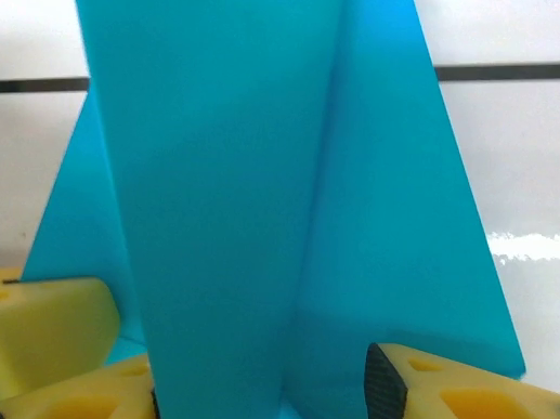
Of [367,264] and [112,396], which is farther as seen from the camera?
[367,264]

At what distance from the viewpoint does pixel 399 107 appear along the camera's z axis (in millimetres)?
100

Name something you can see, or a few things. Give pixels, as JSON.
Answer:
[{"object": "paper", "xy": [237, 185]}]

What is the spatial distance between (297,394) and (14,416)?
0.064 metres

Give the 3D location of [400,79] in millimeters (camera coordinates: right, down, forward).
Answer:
(28, -30, 99)

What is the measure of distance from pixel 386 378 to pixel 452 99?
2.60 inches

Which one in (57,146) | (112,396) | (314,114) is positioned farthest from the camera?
(57,146)

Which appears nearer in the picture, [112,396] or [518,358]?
[112,396]

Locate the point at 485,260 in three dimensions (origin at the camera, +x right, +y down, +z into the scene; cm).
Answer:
(4.8, 1.2, 10.1)

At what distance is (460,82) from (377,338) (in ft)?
0.211

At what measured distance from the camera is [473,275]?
0.100m

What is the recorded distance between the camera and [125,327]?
108 mm

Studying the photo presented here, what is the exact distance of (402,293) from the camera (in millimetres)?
101

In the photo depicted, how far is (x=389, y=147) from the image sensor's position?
0.331 ft

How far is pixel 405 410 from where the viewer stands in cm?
7.1

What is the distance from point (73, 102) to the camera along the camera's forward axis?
117mm

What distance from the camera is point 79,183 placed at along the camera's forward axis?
10.9 cm
